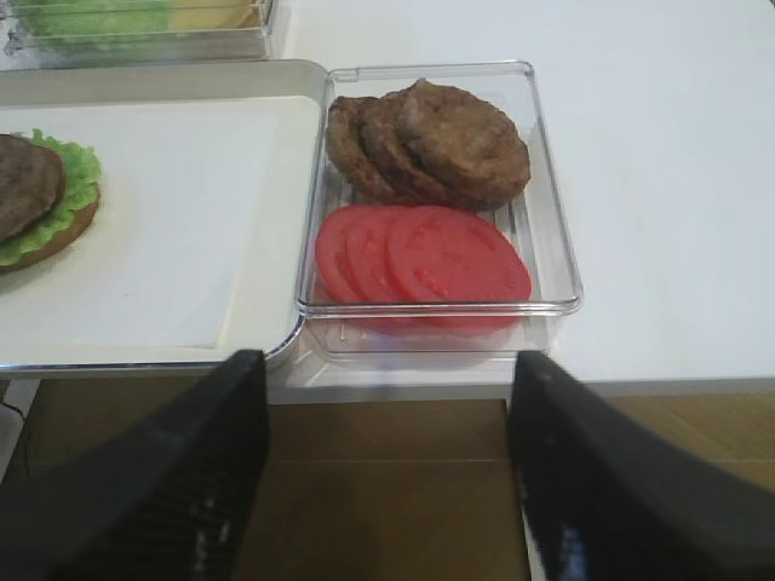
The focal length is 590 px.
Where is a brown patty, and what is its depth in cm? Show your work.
Location: (464, 139)
Opposite edges: (403, 104), (528, 179)
Apparent size = √((528 − 403)² + (179 − 104)²) = 146 px
Physical size ≈ 8.6 cm
Depth = focal length × physical size / apparent size = 590 × 8.6 / 146 = 34.8 cm
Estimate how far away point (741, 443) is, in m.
1.132
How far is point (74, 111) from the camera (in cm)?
44.8
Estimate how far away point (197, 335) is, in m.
0.321
